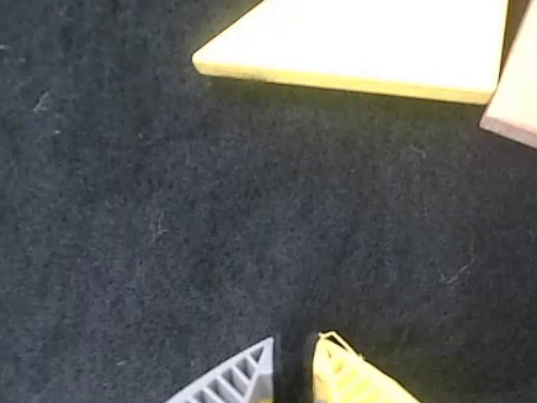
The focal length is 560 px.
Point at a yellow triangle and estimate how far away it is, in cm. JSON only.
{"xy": [371, 36], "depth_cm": 12.4}
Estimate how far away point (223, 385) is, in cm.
11.0
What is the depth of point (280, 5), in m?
0.126
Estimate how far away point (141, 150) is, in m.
0.134
